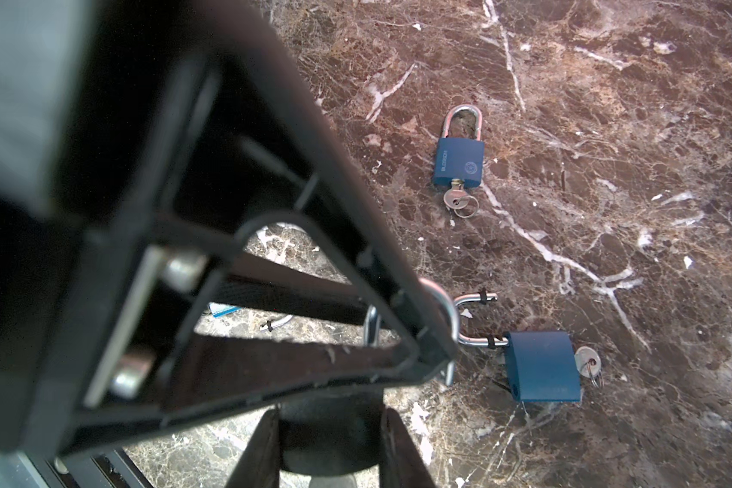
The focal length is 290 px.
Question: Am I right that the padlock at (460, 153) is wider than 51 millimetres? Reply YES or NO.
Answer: NO

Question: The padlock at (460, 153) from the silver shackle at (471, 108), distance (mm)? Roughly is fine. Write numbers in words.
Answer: forty-six millimetres

